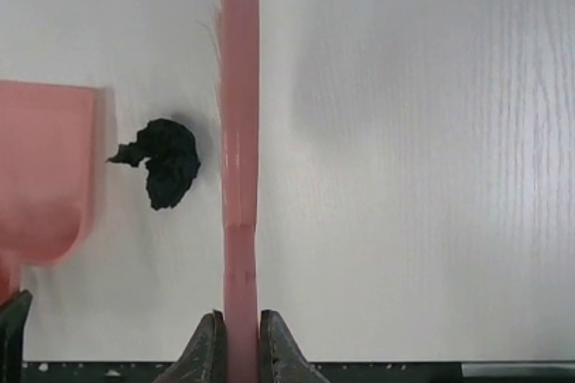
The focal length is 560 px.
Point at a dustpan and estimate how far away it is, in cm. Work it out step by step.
Location: (4, 150)
Edges: (6, 82), (6, 300)
Apparent span = 300 - 82 = 218 px
Physical span ~ 15.8 cm
Depth = focal length * physical span / apparent span = 560 * 15.8 / 218 = 40.6 cm
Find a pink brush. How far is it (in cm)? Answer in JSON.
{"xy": [238, 24], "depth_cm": 14.4}
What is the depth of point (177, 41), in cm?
35.5
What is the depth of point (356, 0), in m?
0.32
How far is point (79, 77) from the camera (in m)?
0.38
